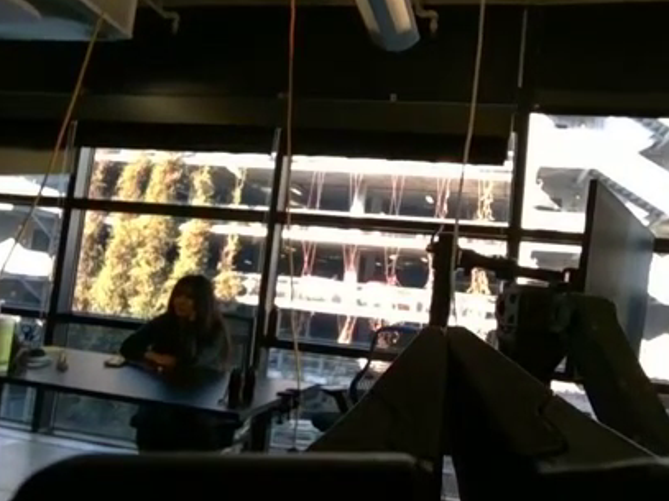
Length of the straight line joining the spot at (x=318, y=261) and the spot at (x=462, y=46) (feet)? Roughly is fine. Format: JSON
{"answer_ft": 5}
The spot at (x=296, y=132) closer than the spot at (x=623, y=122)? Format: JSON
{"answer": false}
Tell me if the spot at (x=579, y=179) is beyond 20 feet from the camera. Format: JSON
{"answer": false}
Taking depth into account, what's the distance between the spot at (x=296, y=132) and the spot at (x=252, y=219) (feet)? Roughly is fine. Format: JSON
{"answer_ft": 2}
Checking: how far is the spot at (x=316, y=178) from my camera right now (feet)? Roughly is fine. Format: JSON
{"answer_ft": 11}
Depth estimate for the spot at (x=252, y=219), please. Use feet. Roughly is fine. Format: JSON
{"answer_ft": 11}
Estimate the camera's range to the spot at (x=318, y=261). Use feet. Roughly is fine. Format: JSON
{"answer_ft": 11}
